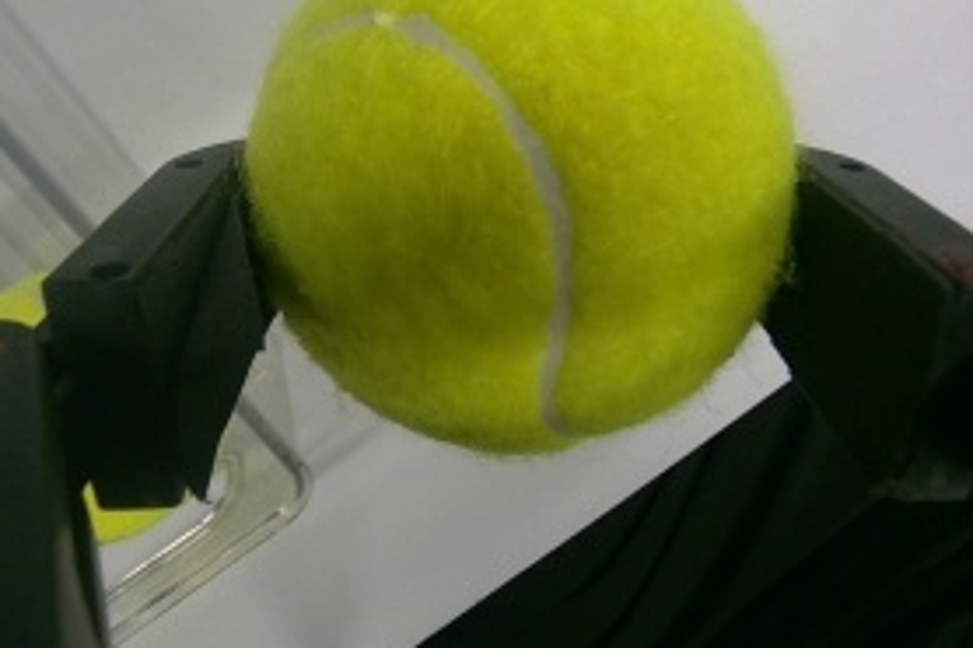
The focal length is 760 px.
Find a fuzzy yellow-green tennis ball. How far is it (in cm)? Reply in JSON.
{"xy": [519, 155], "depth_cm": 7.9}
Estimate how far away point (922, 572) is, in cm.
34.1
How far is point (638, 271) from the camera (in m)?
0.08
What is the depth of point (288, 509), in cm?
16.6
